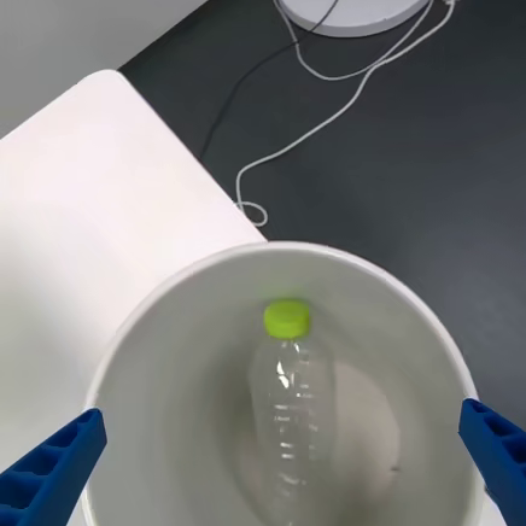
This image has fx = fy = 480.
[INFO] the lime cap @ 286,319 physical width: 31 mm
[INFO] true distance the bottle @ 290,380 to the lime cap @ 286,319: 45 mm
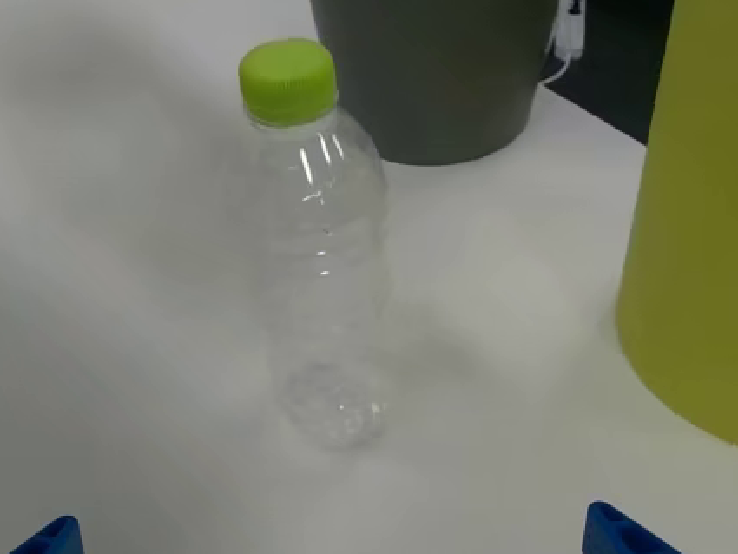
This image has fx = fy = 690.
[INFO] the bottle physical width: 46 mm
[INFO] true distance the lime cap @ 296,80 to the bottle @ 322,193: 38 mm
